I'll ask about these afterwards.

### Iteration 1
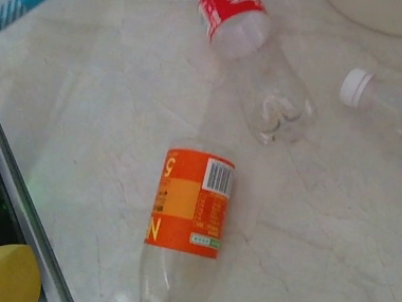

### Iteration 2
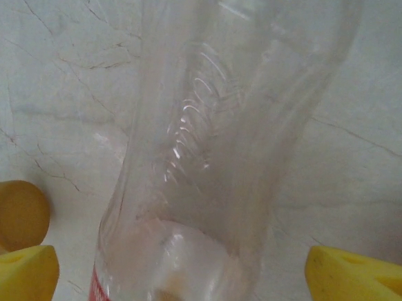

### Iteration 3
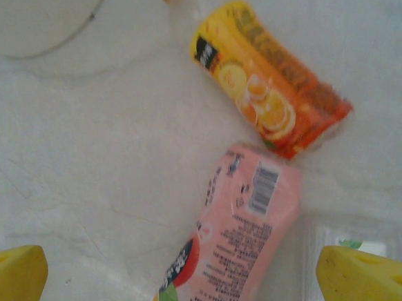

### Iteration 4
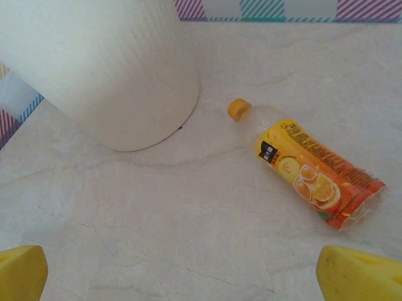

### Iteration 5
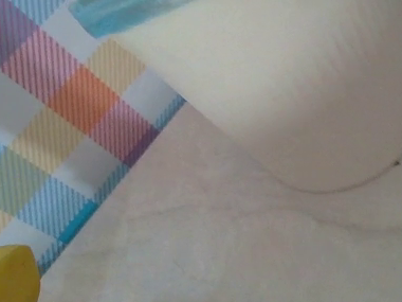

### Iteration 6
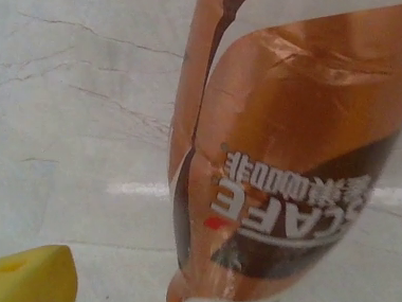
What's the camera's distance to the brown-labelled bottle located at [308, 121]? 8.2 centimeters
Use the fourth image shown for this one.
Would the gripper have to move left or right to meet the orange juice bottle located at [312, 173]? right
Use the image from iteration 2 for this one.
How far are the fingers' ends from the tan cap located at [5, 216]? 9.3 centimeters
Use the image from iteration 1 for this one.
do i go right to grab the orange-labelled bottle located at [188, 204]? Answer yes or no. no
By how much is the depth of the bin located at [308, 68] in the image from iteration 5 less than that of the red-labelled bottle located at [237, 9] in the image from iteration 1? 6.6 centimeters
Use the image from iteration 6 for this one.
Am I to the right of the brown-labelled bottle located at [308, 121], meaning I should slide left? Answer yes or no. no
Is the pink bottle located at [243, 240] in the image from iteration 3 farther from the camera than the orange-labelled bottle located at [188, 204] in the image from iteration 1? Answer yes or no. no
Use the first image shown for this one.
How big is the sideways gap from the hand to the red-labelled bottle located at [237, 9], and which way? left: 0.5 centimeters
